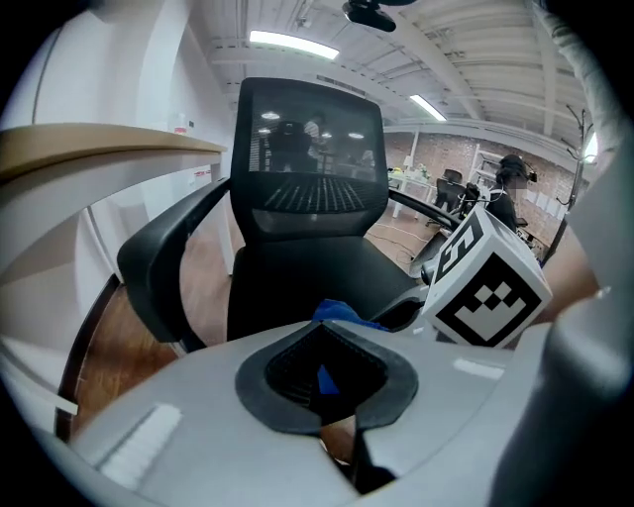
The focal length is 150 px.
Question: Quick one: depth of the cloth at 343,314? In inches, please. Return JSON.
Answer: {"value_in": 8.3}

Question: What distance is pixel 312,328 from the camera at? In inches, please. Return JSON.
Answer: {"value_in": 3.7}

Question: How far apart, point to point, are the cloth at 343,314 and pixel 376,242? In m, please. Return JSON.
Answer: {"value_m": 1.560}

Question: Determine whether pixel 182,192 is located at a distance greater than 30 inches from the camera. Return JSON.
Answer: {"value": true}

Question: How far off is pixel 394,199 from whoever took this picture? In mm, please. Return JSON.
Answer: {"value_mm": 464}

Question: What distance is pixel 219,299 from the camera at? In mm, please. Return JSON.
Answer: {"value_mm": 757}

